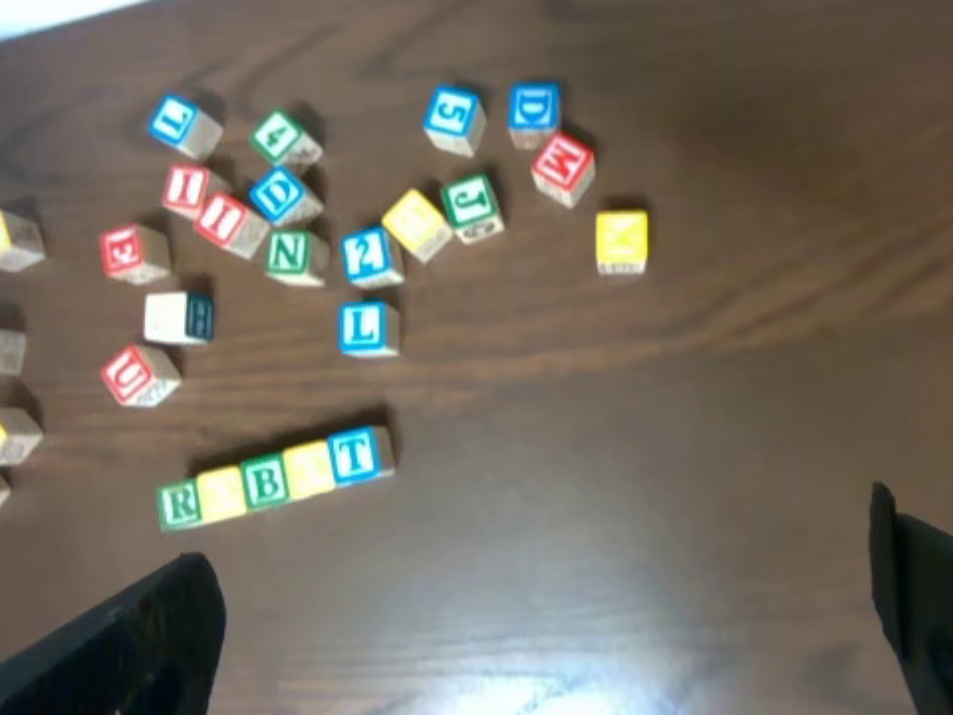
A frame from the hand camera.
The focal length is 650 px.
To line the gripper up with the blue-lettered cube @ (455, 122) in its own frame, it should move 4.8 centimeters to the left and 3.5 centimeters up.
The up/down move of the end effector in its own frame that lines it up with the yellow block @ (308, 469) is 16.0 centimeters down.
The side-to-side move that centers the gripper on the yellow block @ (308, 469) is 13.7 centimeters to the left.
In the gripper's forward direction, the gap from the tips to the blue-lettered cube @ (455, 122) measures 36.6 centimeters.
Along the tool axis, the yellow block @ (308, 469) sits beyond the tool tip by 26.2 centimeters.
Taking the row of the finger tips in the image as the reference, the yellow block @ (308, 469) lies above it.
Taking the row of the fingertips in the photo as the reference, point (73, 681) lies below it.
